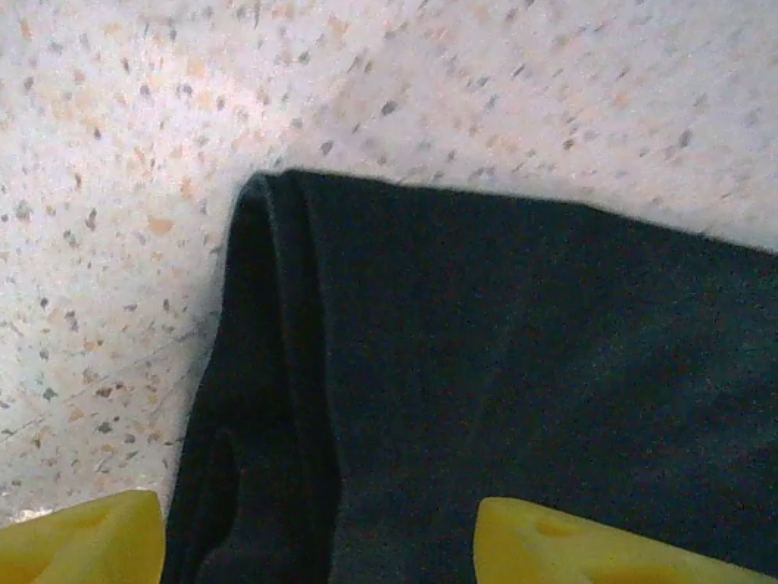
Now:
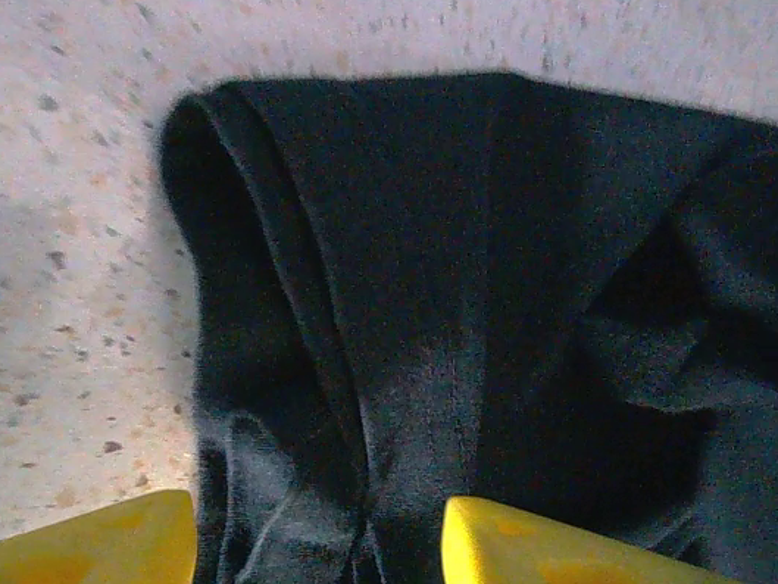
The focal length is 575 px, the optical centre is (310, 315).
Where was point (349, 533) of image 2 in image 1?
moved
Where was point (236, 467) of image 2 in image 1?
moved
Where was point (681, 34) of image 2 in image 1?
out of view
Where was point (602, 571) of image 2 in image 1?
on the gripper
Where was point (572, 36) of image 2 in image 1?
out of view
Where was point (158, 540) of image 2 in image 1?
on the gripper
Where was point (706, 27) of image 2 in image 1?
out of view
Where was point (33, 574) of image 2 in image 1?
on the gripper
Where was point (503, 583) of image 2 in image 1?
on the gripper
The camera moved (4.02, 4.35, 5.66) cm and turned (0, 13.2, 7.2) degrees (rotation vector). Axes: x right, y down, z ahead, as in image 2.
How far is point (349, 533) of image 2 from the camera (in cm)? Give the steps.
Match in image 1: it moved, so can't triangulate
Estimated depth ≈ 10.9 cm
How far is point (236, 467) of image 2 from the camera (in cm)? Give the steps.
Match in image 1: it moved, so can't triangulate
Estimated depth ≈ 10.9 cm
